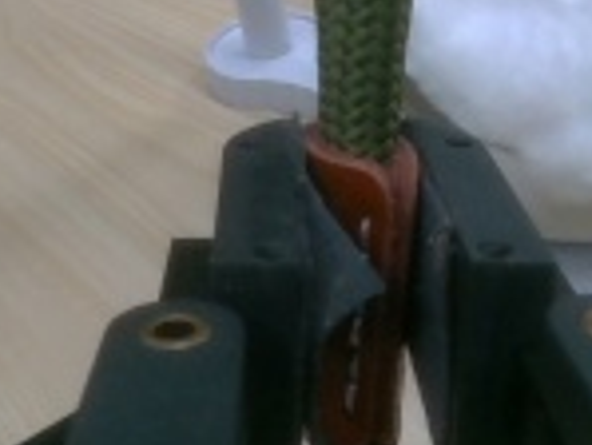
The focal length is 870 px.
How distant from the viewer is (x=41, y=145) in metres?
0.37

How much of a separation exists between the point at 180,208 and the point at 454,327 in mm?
256

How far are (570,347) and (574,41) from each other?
0.14 meters

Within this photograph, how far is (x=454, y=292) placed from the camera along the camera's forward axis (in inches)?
3.04

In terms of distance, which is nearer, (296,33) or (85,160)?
(85,160)

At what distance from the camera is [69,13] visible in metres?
0.46

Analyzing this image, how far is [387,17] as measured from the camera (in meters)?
0.08

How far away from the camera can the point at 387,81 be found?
0.08 metres

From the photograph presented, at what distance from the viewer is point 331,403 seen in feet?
0.30

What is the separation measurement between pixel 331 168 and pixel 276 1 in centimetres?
29.3

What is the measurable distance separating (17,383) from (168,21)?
8.79 inches

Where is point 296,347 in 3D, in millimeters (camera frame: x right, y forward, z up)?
(0, 76, -11)

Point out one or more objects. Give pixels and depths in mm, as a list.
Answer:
- keychain [363,236]: 84 mm

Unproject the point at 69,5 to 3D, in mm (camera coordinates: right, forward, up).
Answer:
(-125, 463, 119)

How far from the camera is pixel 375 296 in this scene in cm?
8.5

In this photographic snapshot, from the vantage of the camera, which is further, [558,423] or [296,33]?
[296,33]

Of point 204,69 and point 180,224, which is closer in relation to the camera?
point 180,224

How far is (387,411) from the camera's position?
0.301 ft
